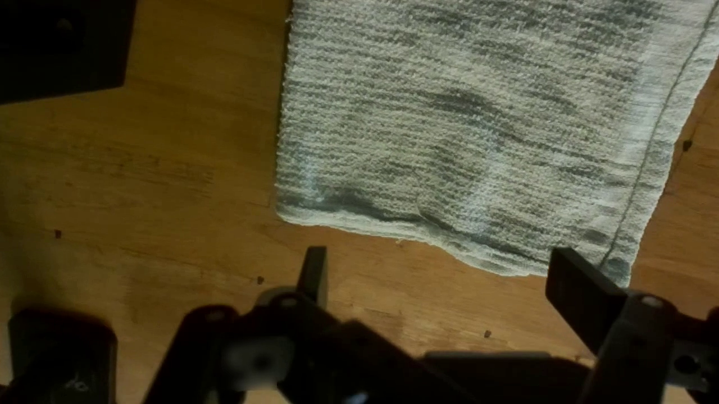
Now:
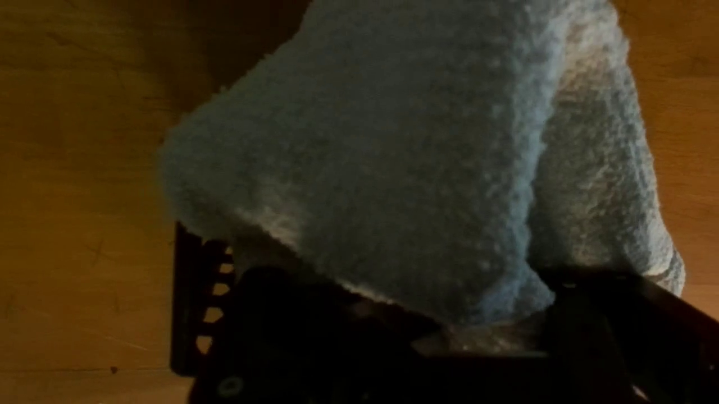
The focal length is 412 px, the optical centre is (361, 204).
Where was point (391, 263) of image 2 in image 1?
moved
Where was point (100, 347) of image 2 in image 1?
out of view
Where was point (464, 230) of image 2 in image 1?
moved
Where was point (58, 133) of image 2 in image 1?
out of view
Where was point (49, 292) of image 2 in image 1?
out of view
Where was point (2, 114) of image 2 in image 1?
out of view
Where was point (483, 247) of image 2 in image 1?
moved
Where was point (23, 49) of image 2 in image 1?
out of view
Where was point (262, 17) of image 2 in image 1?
out of view
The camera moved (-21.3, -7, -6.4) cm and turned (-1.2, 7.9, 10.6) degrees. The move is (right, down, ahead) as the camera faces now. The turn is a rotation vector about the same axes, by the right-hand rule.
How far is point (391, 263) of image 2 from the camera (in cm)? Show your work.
Same point in image 1: it moved, so can't triangulate
Depth by eye ≈ 10.4 cm
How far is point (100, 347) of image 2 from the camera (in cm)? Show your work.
Same point in image 1: out of view, so can't triangulate
Depth by eye ≈ 28.1 cm
